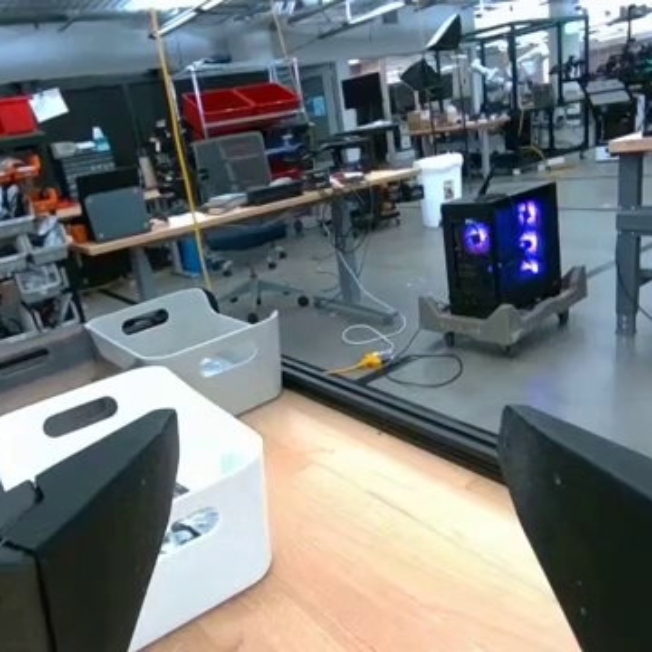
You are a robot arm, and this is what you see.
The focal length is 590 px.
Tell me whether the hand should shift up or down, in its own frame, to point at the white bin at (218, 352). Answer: down
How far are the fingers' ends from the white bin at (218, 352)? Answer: 16.3 in
